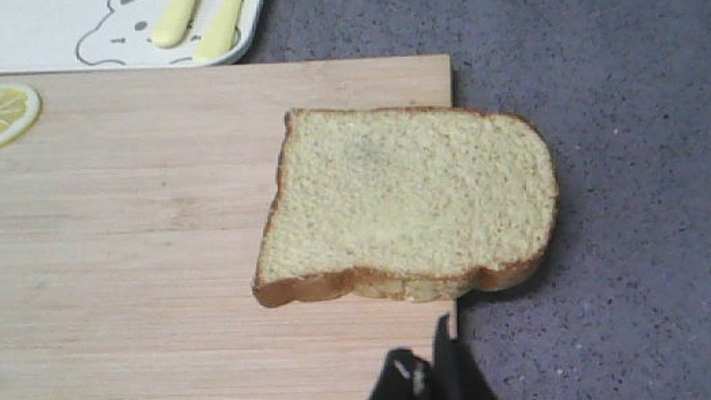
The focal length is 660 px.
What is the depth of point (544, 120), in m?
0.393
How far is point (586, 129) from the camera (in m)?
0.385
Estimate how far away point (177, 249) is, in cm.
33.8
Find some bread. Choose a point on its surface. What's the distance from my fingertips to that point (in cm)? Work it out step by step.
Where the fingertips would meet: pixel (433, 398), depth ≈ 11.7 cm
Bread: pixel (413, 203), depth ≈ 32.2 cm
Forward = object depth - fingertip depth = 32.2 - 11.7 = 20.5 cm
Right of the fingertips ≈ -0.5 cm
Down from the fingertips ≈ -3.8 cm
Distance = √(forward² + right² + down²) = √(20.5² + (-0.5)² + (-3.8)²) = 20.9 cm
